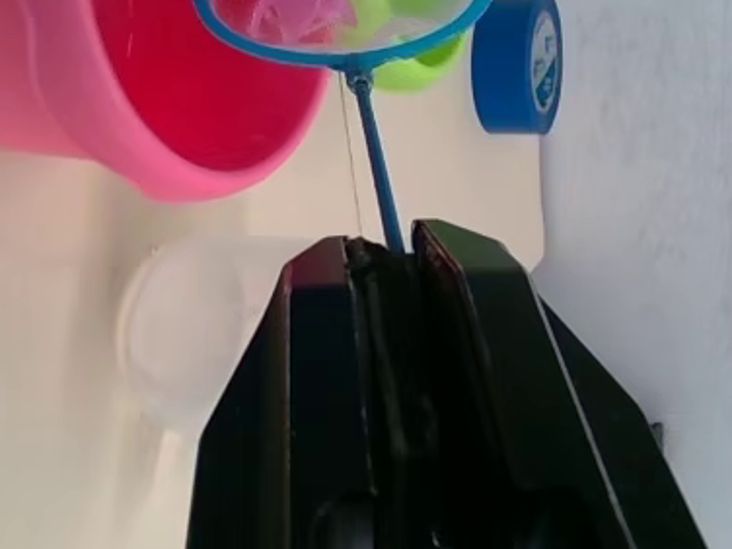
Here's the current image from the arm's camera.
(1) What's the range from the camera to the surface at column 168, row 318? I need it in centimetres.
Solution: 32.2 cm from the camera.
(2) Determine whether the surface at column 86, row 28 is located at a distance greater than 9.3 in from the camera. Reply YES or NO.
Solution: NO
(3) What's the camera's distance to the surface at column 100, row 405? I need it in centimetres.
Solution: About 29.5 cm.
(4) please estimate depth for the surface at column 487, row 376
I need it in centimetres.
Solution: 6.5 cm, roughly.
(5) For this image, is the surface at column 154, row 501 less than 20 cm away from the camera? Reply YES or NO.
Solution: NO
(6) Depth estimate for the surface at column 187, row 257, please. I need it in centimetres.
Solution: The camera is 32.9 cm from the surface at column 187, row 257.
